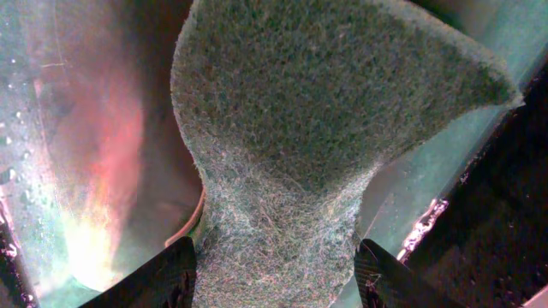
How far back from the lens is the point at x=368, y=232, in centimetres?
12.4 cm
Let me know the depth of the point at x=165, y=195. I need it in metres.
0.107 m
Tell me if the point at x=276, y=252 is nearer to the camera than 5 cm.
no
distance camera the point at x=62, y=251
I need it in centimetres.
12.0 cm
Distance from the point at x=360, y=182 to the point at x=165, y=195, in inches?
2.8 in
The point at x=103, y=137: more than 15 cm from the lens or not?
no
